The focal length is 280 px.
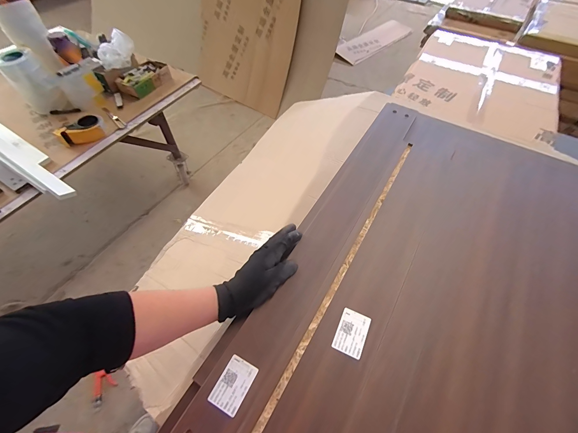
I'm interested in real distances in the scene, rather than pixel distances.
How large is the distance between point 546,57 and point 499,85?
0.916 feet

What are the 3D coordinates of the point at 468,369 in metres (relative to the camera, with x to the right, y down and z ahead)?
(0.239, 0.205, 0.377)

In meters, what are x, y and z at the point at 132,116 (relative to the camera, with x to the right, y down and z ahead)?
(-0.685, -0.442, 1.245)

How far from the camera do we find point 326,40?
1.845 m

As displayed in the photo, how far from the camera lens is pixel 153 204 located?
1.639m

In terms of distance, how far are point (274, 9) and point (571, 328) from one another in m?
2.214

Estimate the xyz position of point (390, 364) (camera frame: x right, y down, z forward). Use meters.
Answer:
(0.136, 0.197, 0.378)

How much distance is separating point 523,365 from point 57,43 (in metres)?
1.813

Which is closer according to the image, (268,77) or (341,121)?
(341,121)

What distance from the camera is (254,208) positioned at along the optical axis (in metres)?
0.704

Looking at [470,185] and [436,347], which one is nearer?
[436,347]

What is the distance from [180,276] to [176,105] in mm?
1806

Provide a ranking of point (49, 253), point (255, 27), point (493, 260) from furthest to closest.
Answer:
point (255, 27) → point (49, 253) → point (493, 260)

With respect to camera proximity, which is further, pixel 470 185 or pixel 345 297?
pixel 470 185

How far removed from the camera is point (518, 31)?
173.1 centimetres

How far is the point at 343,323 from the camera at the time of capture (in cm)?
40.6

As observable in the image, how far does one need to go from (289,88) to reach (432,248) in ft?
6.208

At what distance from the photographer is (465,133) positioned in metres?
0.660

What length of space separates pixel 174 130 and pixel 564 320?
209.6cm

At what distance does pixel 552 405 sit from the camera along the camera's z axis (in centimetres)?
35.7

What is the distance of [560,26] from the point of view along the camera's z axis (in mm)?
1576

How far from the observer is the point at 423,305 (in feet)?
1.378

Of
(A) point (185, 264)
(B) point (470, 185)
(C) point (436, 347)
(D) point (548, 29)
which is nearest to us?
(C) point (436, 347)
